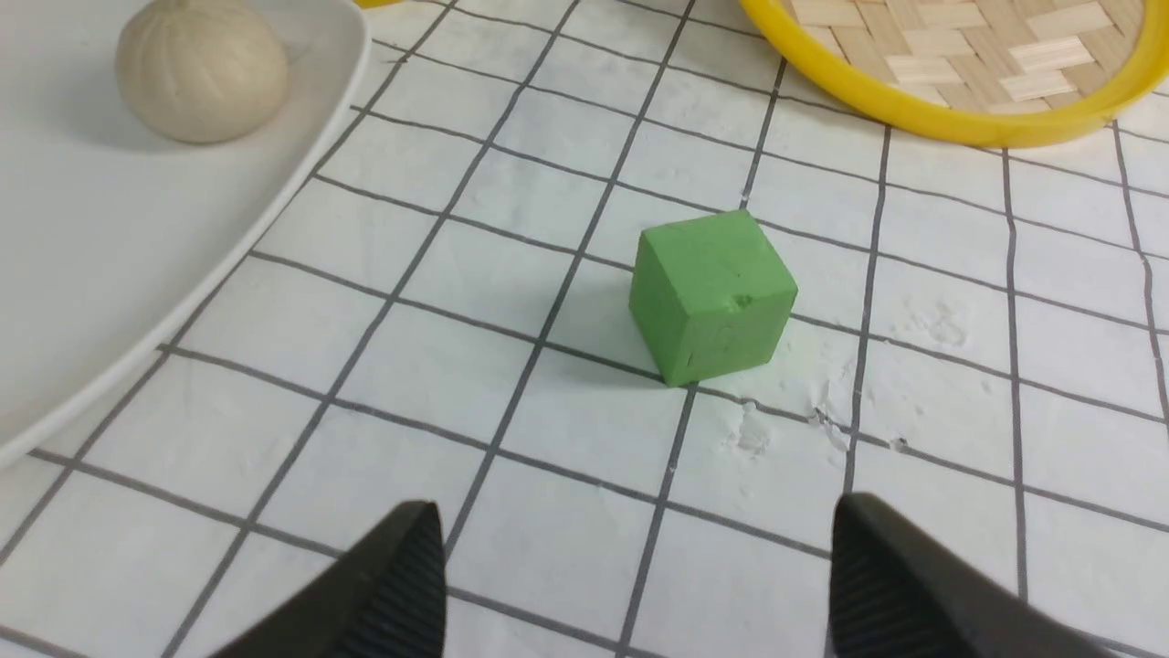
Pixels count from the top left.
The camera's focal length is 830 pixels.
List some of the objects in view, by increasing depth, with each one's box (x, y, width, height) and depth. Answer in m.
green cube: [629, 210, 168, 177]; 0.223 m
white plate: [0, 0, 370, 466]; 0.256 m
beige round vegetable: [115, 0, 174, 143]; 0.261 m
yellow woven basket: [741, 0, 428, 147]; 0.363 m

